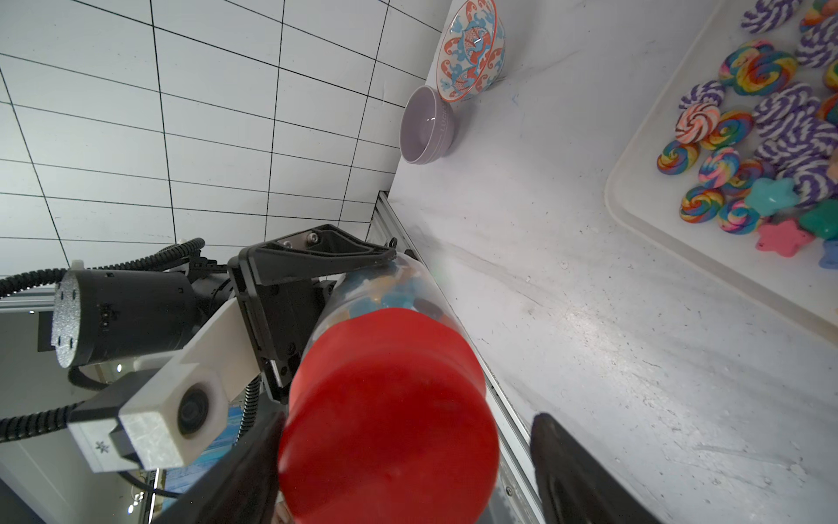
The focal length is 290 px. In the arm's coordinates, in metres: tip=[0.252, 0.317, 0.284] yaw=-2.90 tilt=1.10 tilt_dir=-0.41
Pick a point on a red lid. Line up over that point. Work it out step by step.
Red lid: pixel (389, 409)
Going straight down, the gripper lands at: (409, 429)
Error right in the picture ≈ 0.015 m (as if seen from straight overhead; perspective puts the point's pixel left of the landing spot)
Error up in the picture ≈ 0.013 m
Picture right, in the arm's axes = (cos(yaw), sin(yaw)) = (cos(-2.90), sin(-2.90)) = (-0.971, -0.239)
Picture up, in the arm's axes = (-sin(yaw), cos(yaw)) = (0.239, -0.971)
Move = error right * picture right + error up * picture up = 0.015 * (-0.971, -0.239) + 0.013 * (0.239, -0.971) = (-0.011, -0.016) m
Target = tip + move = (0.252, 0.317) + (-0.011, -0.016) = (0.241, 0.301) m
Length of the move = sqrt((-0.011)^2 + (-0.016)^2) = 0.019 m
Lined up before moving (within 0.02 m)? 0.019 < 0.02, so yes
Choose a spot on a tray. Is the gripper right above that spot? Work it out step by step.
Tray: pixel (618, 199)
Going straight down, the gripper lands at: (409, 429)
Error right in the picture ≈ -0.038 m (as if seen from straight overhead; perspective puts the point's pixel right of the landing spot)
Error up in the picture ≈ 0.128 m
Picture right, in the arm's axes = (cos(yaw), sin(yaw)) = (cos(-2.90), sin(-2.90)) = (-0.971, -0.239)
Picture up, in the arm's axes = (-sin(yaw), cos(yaw)) = (0.239, -0.971)
Move = error right * picture right + error up * picture up = -0.038 * (-0.971, -0.239) + 0.128 * (0.239, -0.971) = (0.067, -0.115) m
Target = tip + move = (0.252, 0.317) + (0.067, -0.115) = (0.319, 0.202) m
Length of the move = sqrt(0.067^2 + (-0.115)^2) = 0.133 m
Lined up (within 0.02 m)? 0.133 >= 0.02, so no
